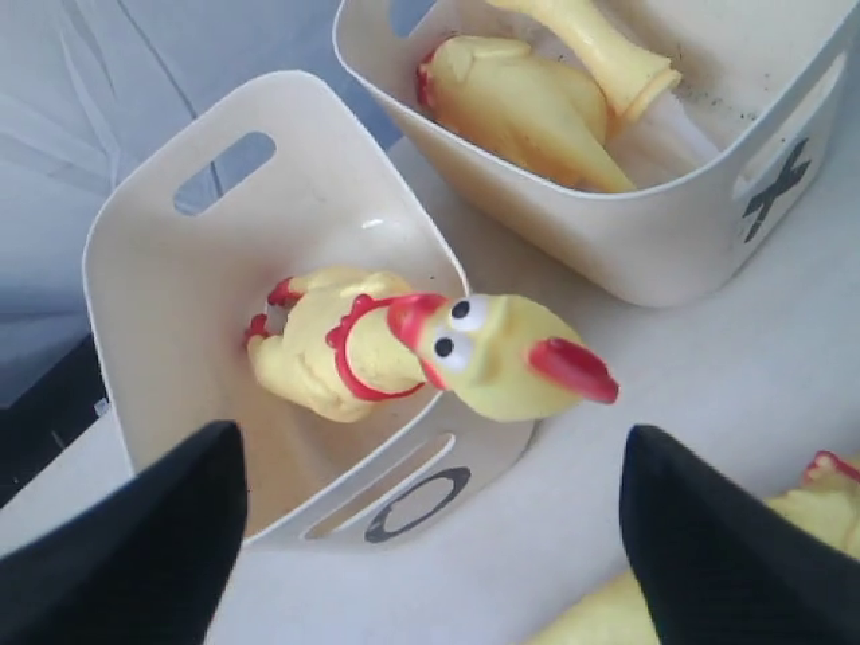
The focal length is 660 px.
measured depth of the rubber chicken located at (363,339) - 281 millimetres
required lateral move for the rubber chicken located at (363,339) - left
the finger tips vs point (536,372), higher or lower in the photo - lower
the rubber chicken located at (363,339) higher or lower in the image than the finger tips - higher
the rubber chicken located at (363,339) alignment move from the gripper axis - 29 millimetres to the left, 46 millimetres down
